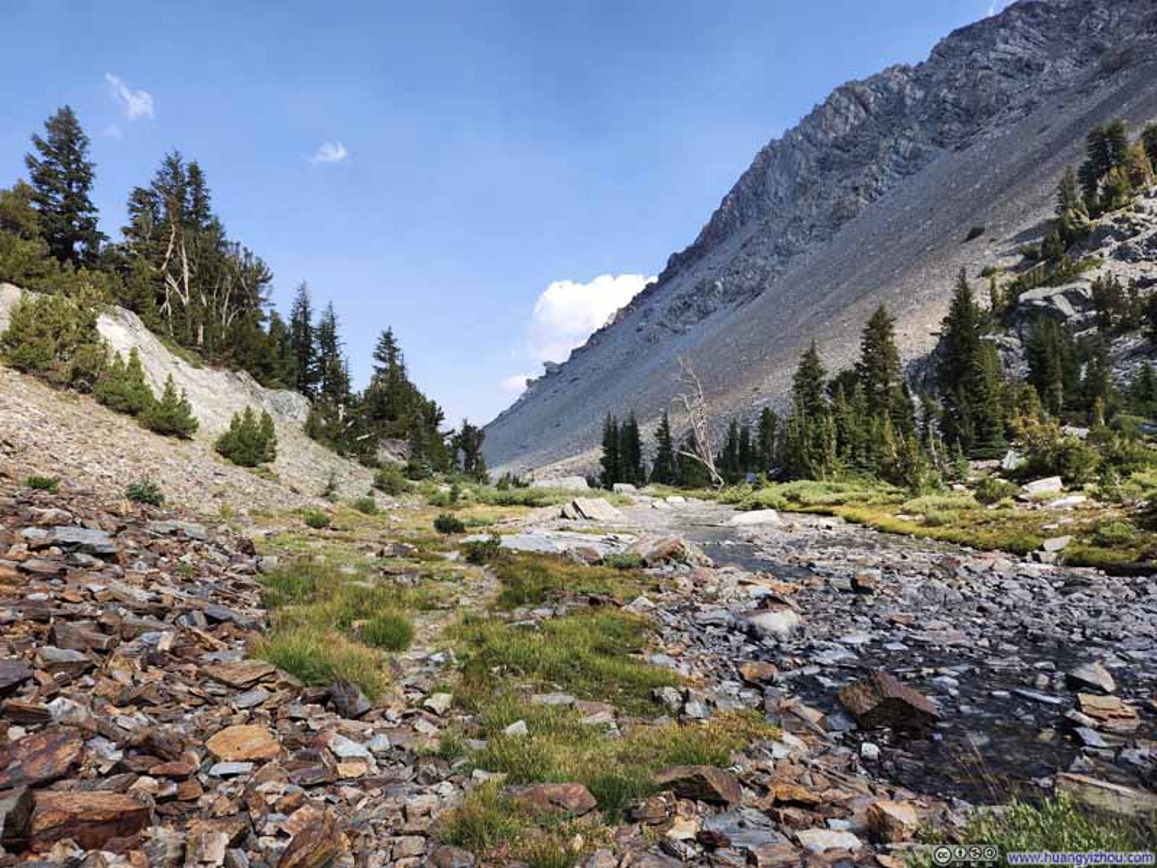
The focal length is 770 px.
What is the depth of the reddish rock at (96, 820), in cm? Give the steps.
Opposite edges: (30, 819), (150, 819)
True size ~ 44.4 cm
Apparent size = 150 - 30 = 120 px
Depth = focal length * true size / apparent size = 770 * 44.4 / 120 = 284.9 cm
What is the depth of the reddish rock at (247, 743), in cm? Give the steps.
Opposite edges: (205, 744), (279, 745)
True size ~ 37.9 cm
Apparent size = sqrt((279 - 205)**2 + (745 - 744)**2) = 74 px
Depth = focal length * true size / apparent size = 770 * 37.9 / 74 = 394.4 cm
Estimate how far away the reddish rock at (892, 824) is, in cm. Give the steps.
Opposite edges: (865, 821), (920, 821)
True size ~ 22.2 cm
Apparent size = 920 - 865 = 55 px
Depth = focal length * true size / apparent size = 770 * 22.2 / 55 = 310.8 cm
